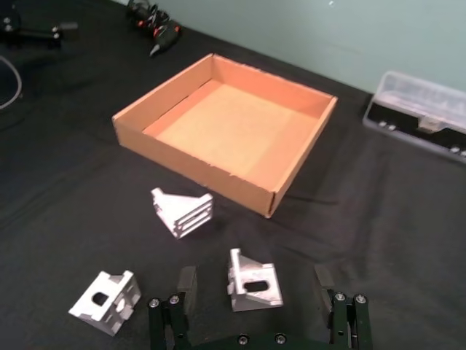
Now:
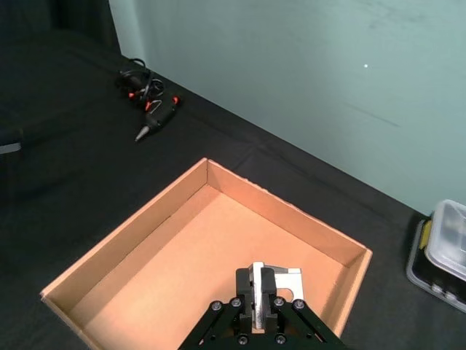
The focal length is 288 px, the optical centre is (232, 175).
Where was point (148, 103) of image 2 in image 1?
[156, 29]
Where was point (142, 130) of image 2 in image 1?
[154, 47]
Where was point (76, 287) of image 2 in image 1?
[131, 124]
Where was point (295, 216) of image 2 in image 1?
[281, 86]
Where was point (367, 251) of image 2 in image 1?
[332, 99]
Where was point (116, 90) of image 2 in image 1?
[126, 24]
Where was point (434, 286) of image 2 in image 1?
[380, 123]
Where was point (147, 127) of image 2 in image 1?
[158, 45]
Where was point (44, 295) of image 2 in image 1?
[116, 118]
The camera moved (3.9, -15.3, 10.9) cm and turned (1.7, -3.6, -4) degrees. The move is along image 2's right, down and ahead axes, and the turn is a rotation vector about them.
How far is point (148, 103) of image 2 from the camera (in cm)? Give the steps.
Match in image 1: (156, 29)
Lens distortion: small
Without the rotation = (156, 29) rotated by (-1.7, 3.6, 4) degrees = (186, 37)
Shift in y = 37 - 103 = -66 px
Pixels from centre = 37 - 175 = -138 px
Depth = (focal length * move down - pixels from centre * move ahead) / shift = (288 * (-15.3) - (-138) * 10.9) / (-66) = (-4406.4 - (-1504.2)) / (-66) = -2902.2 / (-66) = 44.0 cm
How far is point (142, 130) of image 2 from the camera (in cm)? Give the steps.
Match in image 1: (154, 47)
Lens distortion: small
Without the rotation = (154, 47) rotated by (-1.7, 3.6, 4) degrees = (182, 54)
Shift in y = 54 - 130 = -76 px
Pixels from centre = 54 - 175 = -121 px
Depth = (focal length * move down - pixels from centre * move ahead) / shift = (288 * (-15.3) - (-121) * 10.9) / (-76) = (-4406.4 - (-1318.9)) / (-76) = -3087.5 / (-76) = 40.6 cm
